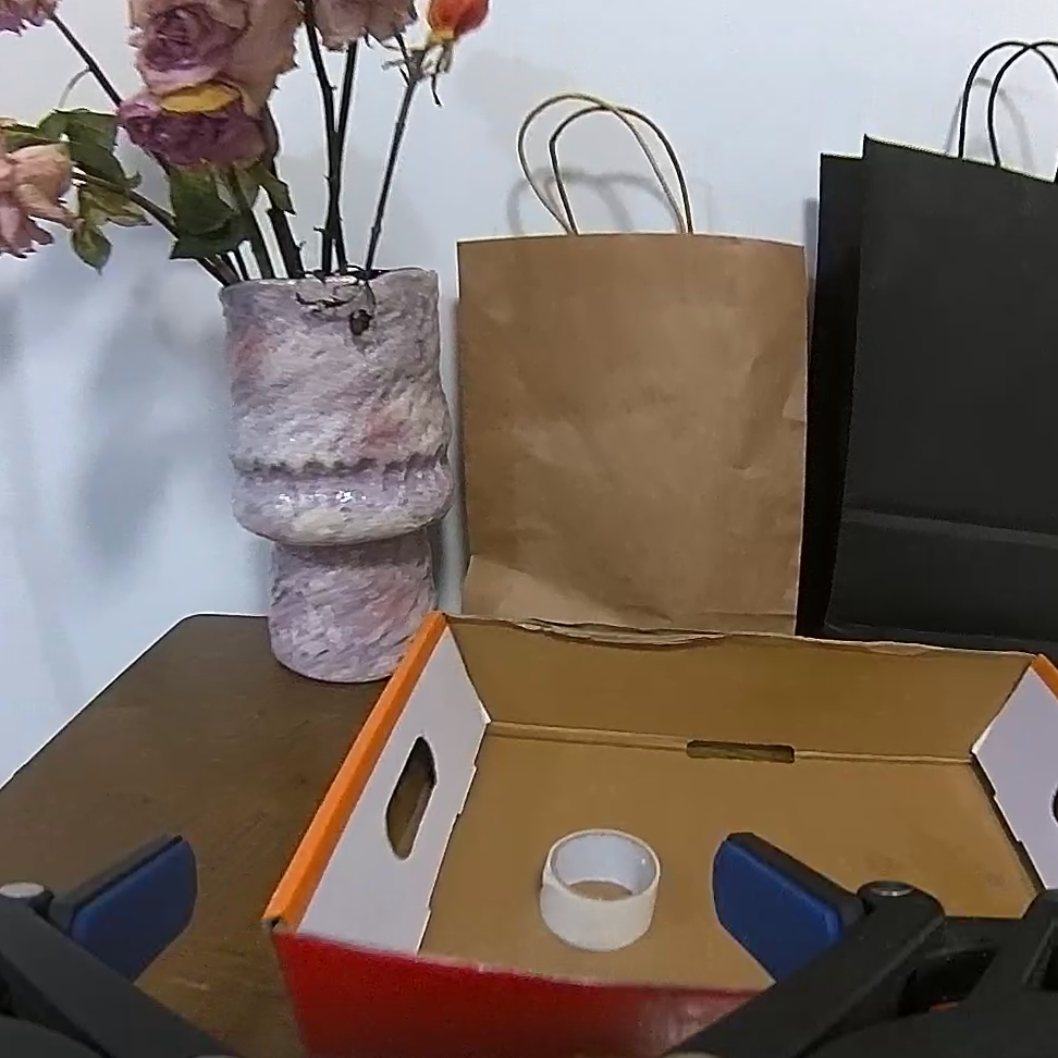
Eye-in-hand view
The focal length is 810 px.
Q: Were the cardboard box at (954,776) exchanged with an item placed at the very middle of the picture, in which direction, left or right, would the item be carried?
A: right
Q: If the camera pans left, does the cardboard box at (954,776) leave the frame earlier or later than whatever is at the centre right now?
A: earlier
